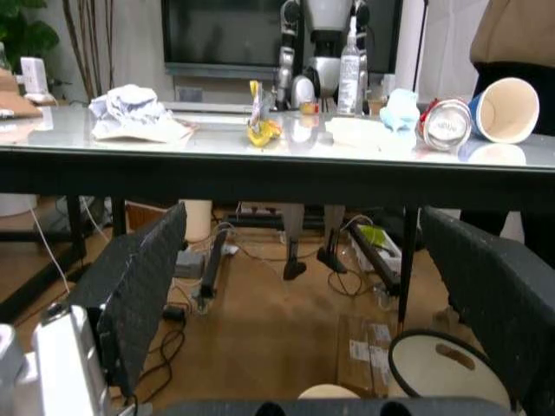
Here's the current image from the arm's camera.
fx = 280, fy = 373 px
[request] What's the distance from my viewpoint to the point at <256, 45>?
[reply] 2.443 m.
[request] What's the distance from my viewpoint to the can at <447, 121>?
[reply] 0.368 m.
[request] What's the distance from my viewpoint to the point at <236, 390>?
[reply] 1.075 m.
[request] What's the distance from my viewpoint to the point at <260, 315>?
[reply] 1.454 m.
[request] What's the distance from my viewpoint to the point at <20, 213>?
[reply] 2.337 m.
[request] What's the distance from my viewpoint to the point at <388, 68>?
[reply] 2.522 m.
